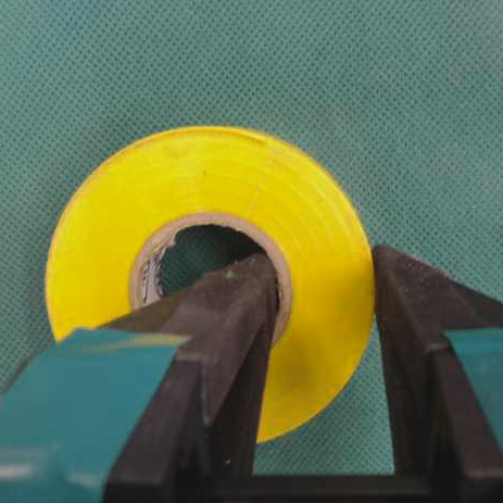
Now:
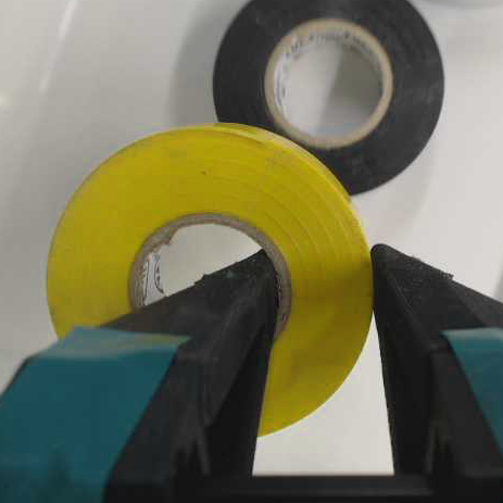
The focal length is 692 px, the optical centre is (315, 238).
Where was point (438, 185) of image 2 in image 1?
out of view
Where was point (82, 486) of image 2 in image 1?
on the gripper
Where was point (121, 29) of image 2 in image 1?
out of view
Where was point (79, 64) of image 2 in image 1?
out of view
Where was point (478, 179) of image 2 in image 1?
out of view
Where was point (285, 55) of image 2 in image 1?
out of view
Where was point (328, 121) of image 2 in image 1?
out of view
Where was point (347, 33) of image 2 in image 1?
out of view
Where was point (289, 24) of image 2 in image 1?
out of view
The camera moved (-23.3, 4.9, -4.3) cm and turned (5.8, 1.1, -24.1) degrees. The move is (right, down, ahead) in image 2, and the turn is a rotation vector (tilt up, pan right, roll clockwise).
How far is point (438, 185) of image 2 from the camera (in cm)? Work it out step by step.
Match in image 1: out of view, so can't triangulate
Depth by eye ≈ 22.0 cm
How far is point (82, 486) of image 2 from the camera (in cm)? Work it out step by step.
Match in image 1: it moves with the camera, so can't triangulate
Depth by eye ≈ 8.5 cm
